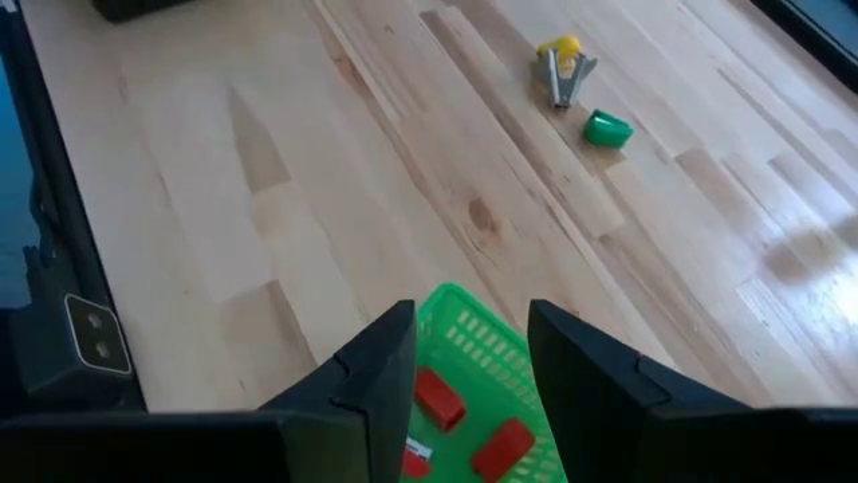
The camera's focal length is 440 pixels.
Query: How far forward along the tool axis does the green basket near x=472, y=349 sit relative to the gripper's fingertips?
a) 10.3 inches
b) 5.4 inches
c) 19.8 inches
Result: b
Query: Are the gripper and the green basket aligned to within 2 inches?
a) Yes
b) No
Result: b
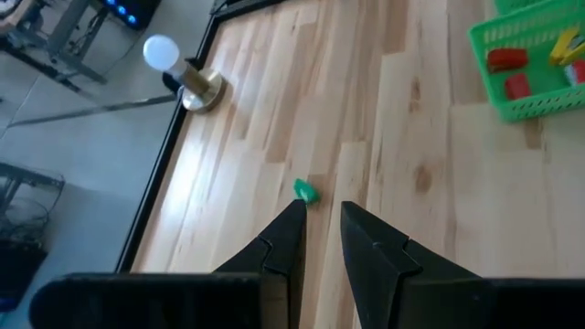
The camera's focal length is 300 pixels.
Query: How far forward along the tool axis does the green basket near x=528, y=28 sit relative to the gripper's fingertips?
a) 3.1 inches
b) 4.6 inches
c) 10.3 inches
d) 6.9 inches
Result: c
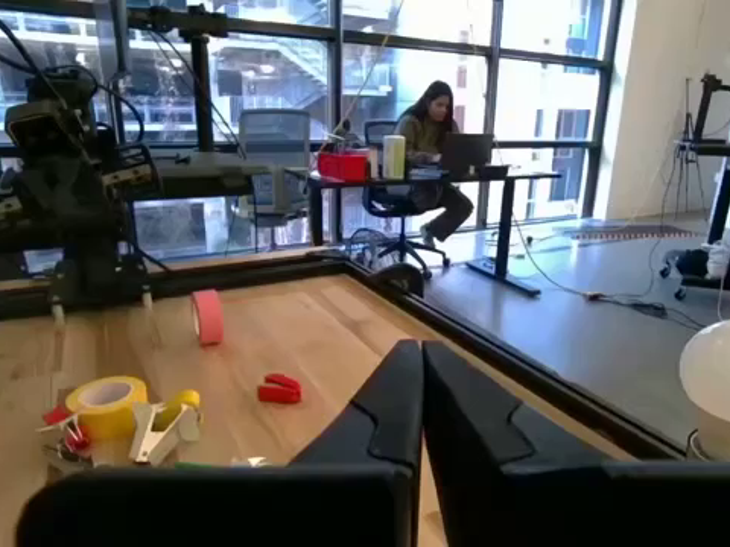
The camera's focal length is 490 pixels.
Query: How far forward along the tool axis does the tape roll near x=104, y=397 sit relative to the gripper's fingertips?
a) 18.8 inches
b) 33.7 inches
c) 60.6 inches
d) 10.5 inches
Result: d
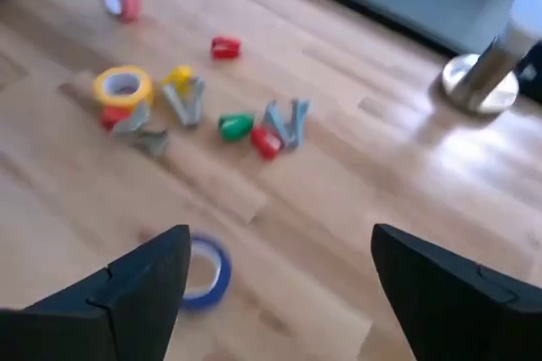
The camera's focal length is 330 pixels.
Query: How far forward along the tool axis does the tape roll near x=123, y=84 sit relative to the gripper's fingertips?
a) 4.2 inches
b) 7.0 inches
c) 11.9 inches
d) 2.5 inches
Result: c
